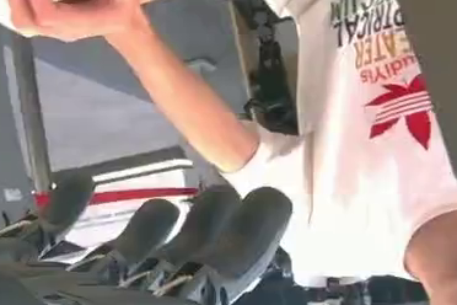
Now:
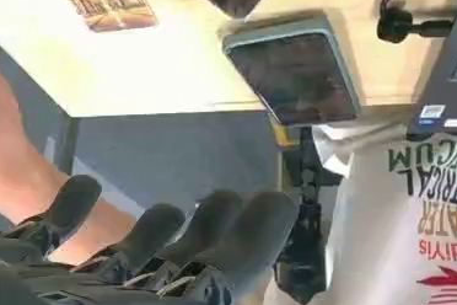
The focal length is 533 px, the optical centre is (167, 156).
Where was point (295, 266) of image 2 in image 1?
[267, 107]
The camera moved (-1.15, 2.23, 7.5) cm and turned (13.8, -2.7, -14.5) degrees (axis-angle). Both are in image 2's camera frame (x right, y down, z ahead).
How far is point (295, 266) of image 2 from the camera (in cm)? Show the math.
Same point in image 1: (267, 107)
Lens distortion: small
Without the rotation = (267, 107) rotated by (-13.8, 2.7, 14.5) degrees = (287, 266)
Shift in x = 287 - 295 = -8 px, too small to triangulate
Depth by eye ≈ 178.2 cm
